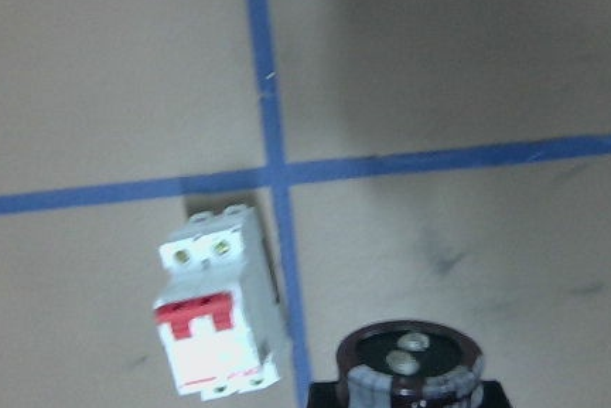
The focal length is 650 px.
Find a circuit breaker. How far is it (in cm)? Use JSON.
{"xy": [217, 312], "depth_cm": 26.7}
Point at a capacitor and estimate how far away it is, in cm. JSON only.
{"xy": [409, 390], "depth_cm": 12.3}
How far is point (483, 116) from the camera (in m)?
0.312
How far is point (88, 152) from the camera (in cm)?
31.6
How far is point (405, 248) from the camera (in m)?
0.327
